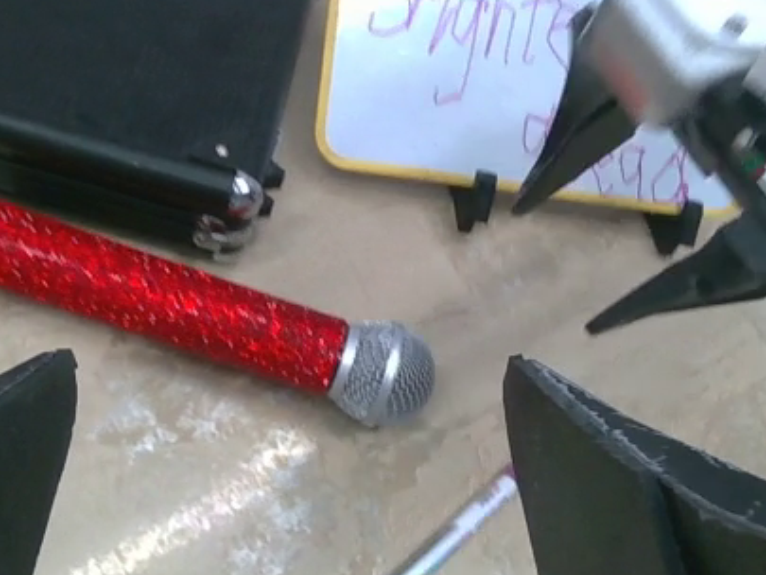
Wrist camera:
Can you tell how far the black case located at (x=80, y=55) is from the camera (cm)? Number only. 37.0
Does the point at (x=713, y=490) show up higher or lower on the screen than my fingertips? lower
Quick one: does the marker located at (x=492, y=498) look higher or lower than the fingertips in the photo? lower
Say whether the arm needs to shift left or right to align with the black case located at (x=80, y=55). left
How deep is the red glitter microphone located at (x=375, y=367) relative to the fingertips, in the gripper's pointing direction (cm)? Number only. 10.3
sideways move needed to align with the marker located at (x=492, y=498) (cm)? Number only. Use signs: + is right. +3.4
